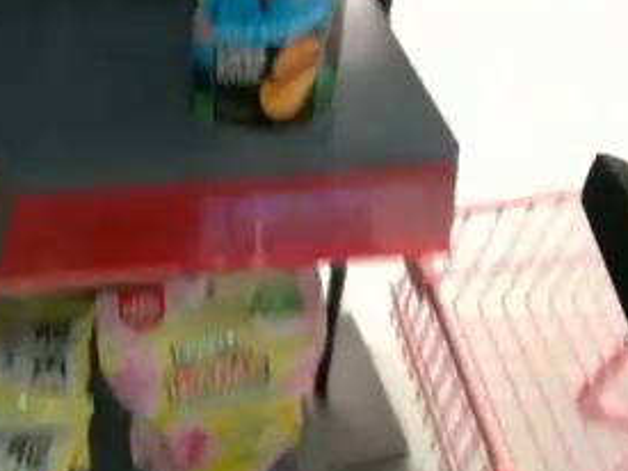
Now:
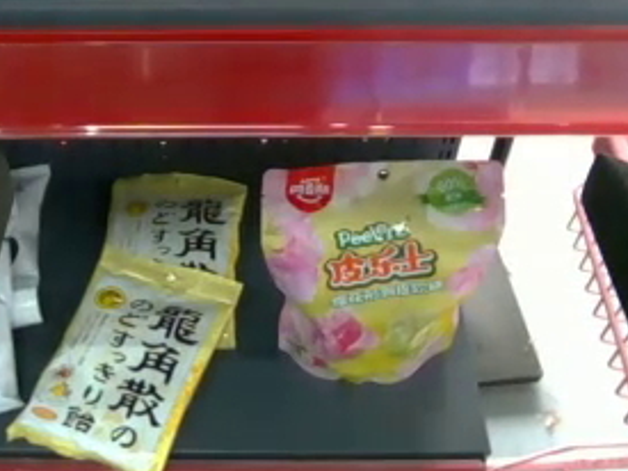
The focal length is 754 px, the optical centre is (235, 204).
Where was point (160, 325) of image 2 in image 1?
[10, 455]
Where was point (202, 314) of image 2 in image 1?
[53, 438]
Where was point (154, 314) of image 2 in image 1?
[2, 444]
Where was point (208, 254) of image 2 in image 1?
[60, 375]
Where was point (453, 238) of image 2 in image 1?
[281, 343]
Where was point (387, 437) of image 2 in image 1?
out of view
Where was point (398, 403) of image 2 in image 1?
out of view
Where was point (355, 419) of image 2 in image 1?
out of view
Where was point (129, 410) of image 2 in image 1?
out of view
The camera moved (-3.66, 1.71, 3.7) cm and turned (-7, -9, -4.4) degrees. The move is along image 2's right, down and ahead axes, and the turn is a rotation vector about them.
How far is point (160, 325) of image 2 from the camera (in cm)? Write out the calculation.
Match in image 1: (10, 455)
Lens distortion: small
With the camera's turn undone = (10, 455) rotated by (7, 9, 4.4) degrees = (125, 337)
Disparity in x = 125 - 160 = -35 px
Pixels from centre = 125 - 235 = -110 px
Depth = (focal length * move right - pixels from centre * move ahead) / disparity = (754 * (-3.66) - (-110) * 3.7) / (-35) = (-2759.64 - (-407)) / (-35) = -2352.64 / (-35) = 67.2 cm
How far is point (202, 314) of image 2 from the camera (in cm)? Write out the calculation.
Match in image 1: (53, 438)
Lens distortion: small
With the camera's turn undone = (53, 438) rotated by (7, 9, 4.4) degrees = (165, 326)
Disparity in x = 165 - 202 = -37 px
Pixels from centre = 165 - 235 = -70 px
Depth = (focal length * move right - pixels from centre * move ahead) / disparity = (754 * (-3.66) - (-70) * 3.7) / (-37) = (-2759.64 - (-259)) / (-37) = -2500.64 / (-37) = 67.6 cm
